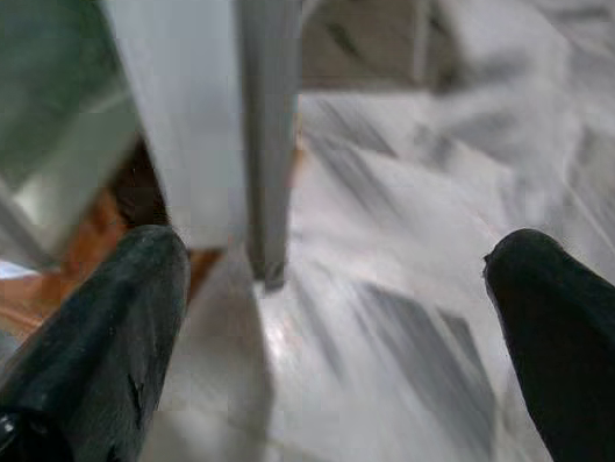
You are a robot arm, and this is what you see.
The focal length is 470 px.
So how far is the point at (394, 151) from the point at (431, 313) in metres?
Approximately 0.365 metres.
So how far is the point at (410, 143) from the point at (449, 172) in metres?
Approximately 0.105 metres.
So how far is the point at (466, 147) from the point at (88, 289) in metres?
Approximately 1.060 metres.
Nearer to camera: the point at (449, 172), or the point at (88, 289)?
The point at (88, 289).
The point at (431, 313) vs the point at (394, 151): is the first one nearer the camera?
Yes.
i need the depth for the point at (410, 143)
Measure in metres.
Approximately 1.033 metres.
